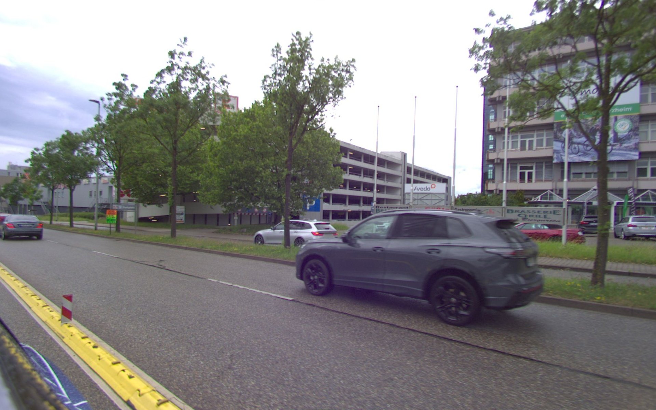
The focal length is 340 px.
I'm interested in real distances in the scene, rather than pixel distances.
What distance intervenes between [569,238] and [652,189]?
1949 inches

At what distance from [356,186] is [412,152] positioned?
199 feet

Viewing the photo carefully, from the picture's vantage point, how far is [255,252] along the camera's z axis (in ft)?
42.4

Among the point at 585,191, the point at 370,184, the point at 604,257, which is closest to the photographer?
the point at 604,257

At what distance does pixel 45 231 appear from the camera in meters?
18.8

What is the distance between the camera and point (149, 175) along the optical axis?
3368cm

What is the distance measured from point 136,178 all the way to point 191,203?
47.6 ft

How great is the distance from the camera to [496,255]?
4535mm

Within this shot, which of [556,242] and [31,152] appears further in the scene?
[31,152]

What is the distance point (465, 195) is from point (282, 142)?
27001 millimetres

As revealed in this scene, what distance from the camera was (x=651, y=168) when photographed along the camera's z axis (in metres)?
39.5

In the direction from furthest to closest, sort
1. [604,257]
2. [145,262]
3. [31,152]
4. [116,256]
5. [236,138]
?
1. [31,152]
2. [236,138]
3. [116,256]
4. [145,262]
5. [604,257]

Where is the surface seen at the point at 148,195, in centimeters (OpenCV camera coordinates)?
(-2048, -89, 3997)

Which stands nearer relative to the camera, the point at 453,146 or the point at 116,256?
the point at 116,256

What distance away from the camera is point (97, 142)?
75.3 feet

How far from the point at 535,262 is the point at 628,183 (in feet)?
159

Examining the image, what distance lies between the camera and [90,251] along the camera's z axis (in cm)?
1399

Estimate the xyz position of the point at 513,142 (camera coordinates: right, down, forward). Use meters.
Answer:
(26.80, -8.36, 48.09)

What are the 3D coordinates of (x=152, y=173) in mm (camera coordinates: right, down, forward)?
(-16732, -2926, 33548)

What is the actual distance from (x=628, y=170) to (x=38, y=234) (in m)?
56.6

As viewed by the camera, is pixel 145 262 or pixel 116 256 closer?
pixel 145 262

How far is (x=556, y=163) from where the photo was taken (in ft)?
147

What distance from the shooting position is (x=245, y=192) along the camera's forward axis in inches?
1254
